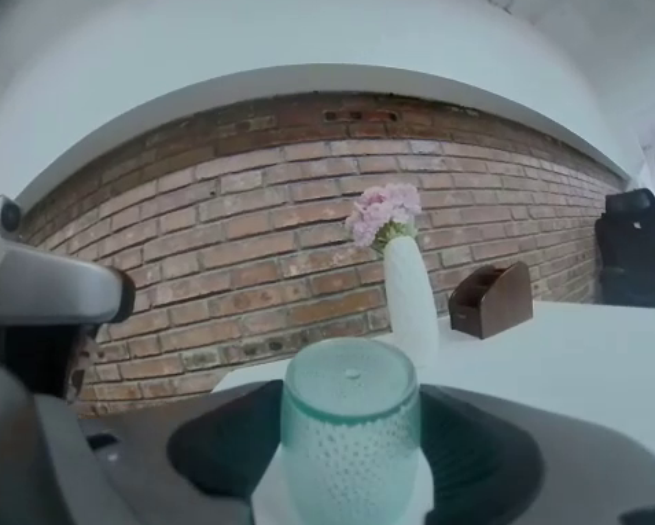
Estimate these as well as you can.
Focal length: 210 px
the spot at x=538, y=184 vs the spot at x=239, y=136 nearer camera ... the spot at x=239, y=136
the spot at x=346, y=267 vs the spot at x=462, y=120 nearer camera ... the spot at x=346, y=267
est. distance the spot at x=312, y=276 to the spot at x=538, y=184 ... 100 cm
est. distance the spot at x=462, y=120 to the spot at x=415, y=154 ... 30 cm
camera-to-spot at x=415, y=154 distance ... 55 cm
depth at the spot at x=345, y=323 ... 48 cm
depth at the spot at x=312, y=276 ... 49 cm
